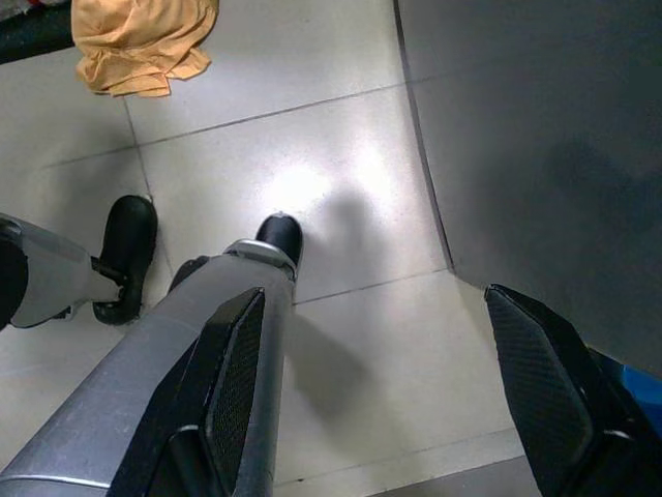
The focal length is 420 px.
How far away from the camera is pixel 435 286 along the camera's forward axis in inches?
25.34

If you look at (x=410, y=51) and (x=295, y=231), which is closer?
(x=410, y=51)

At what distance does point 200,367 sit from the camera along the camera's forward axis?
80mm

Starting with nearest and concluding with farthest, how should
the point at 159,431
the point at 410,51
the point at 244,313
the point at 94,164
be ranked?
the point at 159,431
the point at 244,313
the point at 410,51
the point at 94,164

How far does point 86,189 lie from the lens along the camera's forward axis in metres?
0.620

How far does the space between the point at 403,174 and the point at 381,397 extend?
1.142ft

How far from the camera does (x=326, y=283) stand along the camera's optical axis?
0.642m

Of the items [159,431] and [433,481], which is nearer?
[159,431]

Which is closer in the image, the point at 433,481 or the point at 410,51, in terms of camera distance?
the point at 410,51

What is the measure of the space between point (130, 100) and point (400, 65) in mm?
396

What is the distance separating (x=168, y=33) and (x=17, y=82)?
23.6 cm

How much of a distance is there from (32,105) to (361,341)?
596 mm

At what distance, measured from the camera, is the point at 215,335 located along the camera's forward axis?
0.285 feet

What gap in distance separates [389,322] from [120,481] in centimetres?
60.4

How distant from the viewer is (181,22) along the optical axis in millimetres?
562

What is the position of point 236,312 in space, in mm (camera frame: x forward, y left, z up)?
(96, 22, -15)

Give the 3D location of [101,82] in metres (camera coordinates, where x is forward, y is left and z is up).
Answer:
(0.582, 0.320, 0.229)

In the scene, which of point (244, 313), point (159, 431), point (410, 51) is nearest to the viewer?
point (159, 431)

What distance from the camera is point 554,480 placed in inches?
3.06

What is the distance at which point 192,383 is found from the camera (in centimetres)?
7.6

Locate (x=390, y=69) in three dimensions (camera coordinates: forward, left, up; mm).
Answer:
(607, -88, 256)

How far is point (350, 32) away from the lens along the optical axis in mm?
600

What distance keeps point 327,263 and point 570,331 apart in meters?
0.557
